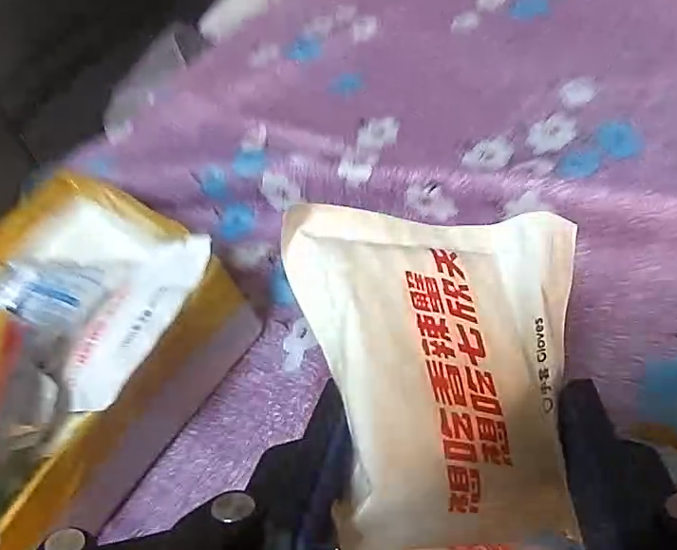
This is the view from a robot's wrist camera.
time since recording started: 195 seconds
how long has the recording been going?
it's been going for 195 seconds.
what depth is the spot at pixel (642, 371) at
About 17.6cm.
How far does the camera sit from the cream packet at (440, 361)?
About 11.2cm.
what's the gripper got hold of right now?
it's got a cream packet with red chinese writing on it between its jaws.
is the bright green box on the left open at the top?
it's open, but it's yellow, not green
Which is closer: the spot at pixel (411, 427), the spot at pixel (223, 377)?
The spot at pixel (411, 427).
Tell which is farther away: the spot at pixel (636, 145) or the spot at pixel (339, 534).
The spot at pixel (636, 145).
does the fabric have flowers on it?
yes, it has white and blue flowers all over it.
